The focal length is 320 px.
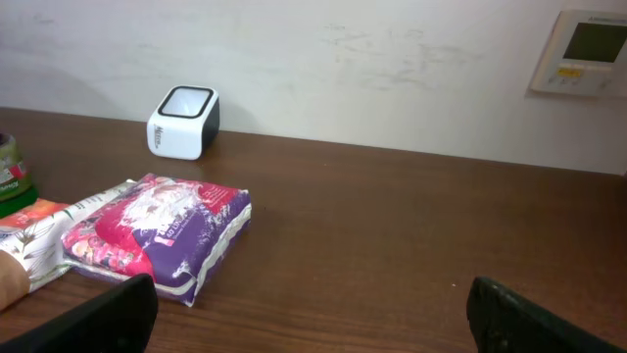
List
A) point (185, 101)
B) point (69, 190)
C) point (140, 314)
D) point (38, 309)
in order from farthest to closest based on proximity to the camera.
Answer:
1. point (185, 101)
2. point (69, 190)
3. point (38, 309)
4. point (140, 314)

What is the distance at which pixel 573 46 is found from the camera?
51.3cm

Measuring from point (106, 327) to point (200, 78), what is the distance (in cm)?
58.8

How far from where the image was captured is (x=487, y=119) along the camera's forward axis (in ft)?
1.917

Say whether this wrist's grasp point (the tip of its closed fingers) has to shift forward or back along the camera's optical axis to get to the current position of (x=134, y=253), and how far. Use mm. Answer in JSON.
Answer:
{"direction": "forward", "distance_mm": 167}

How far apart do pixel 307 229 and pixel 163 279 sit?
177mm

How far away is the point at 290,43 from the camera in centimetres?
55.1

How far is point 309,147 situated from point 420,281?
34.0 cm

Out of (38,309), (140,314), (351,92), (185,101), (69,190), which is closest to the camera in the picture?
(140,314)

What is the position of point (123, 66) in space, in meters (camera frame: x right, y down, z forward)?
(-0.353, -0.206, 0.597)

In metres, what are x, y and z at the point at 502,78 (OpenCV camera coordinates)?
(0.332, -0.167, 0.548)

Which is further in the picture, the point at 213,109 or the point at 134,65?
the point at 134,65

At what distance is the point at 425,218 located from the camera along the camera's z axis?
431mm

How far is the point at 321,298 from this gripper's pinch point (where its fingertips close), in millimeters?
222

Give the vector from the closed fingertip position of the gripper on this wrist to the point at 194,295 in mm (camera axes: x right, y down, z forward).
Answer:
(-100, 69, 178)

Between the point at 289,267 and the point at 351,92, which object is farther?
the point at 351,92

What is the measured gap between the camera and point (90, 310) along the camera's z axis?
0.070 m

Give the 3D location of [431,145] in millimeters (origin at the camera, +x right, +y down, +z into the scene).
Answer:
(236, -58, 618)

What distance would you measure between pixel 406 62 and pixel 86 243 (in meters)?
0.519

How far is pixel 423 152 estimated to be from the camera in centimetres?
62.7

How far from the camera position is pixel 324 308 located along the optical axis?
0.291 metres

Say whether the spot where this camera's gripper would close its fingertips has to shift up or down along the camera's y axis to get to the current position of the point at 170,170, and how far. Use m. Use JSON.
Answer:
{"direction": "up", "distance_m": 0.043}

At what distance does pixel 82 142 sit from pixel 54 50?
20.8 cm

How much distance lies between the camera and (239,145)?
0.587 metres

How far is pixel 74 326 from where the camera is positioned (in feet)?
0.210

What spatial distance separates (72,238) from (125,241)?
0.160 feet

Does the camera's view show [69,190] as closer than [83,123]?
Yes
